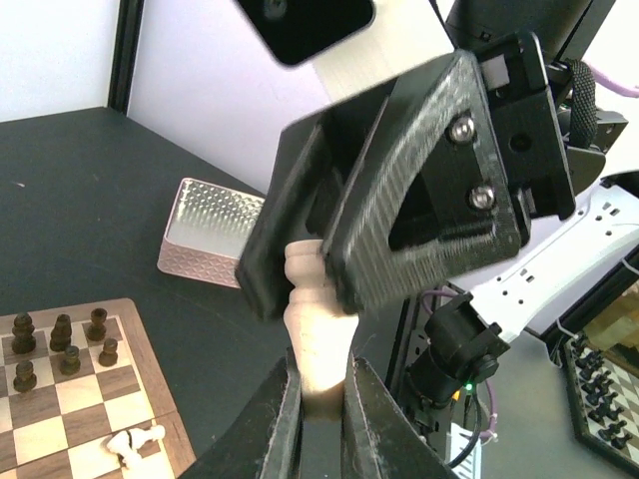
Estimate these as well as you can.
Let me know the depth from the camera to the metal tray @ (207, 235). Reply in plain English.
Roughly 60.9 cm.
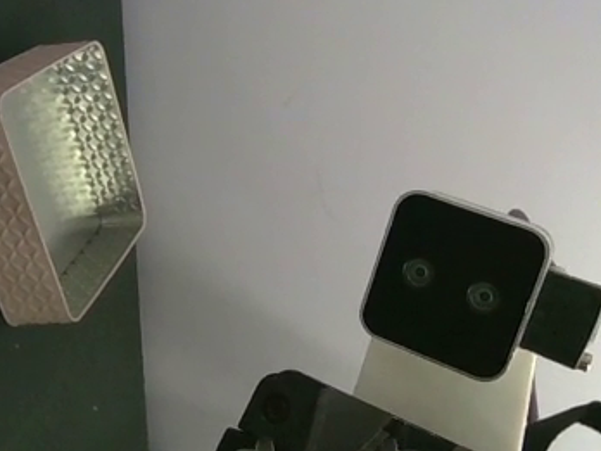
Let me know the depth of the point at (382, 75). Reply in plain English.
Roughly 74.7 cm.
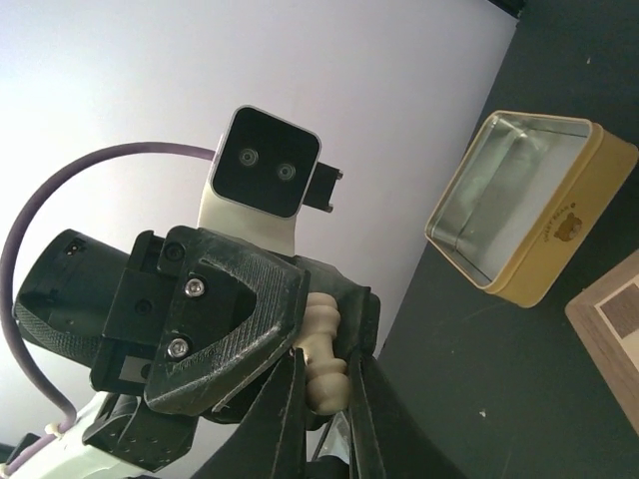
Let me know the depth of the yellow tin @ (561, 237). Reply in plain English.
Roughly 36.1 cm.
